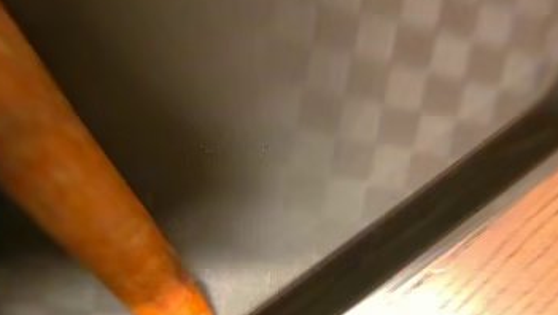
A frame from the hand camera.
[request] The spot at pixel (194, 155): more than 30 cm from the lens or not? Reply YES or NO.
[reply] NO.
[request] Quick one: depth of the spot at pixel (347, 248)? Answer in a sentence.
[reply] Its depth is about 15.8 cm.
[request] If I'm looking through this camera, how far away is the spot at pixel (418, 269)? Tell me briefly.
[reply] 15.3 cm or so.
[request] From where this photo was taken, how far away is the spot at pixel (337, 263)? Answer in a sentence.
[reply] I'd say 15.7 cm.
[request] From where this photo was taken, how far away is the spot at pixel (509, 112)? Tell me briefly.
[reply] Roughly 16.6 cm from the viewpoint.
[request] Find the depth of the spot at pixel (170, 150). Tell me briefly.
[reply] 14.8 cm.
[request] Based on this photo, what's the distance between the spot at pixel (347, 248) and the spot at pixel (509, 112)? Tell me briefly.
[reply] Looks like 6.8 cm.
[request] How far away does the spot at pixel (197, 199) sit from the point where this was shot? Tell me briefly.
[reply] Approximately 15.0 cm.
